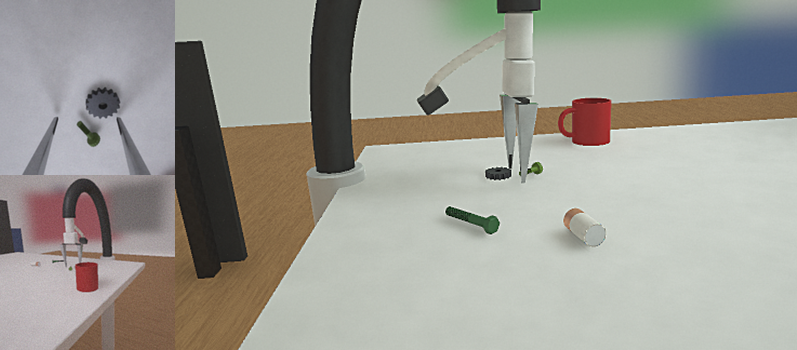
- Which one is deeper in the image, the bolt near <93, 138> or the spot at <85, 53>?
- The bolt near <93, 138>.
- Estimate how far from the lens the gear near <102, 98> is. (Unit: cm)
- 13.1 cm.
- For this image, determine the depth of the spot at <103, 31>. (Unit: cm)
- 10.5 cm.
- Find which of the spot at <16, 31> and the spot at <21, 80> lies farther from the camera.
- The spot at <21, 80>.
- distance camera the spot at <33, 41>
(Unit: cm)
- 11.1 cm.
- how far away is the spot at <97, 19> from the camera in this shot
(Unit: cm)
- 10.0 cm.
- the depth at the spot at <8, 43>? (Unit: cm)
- 11.2 cm.
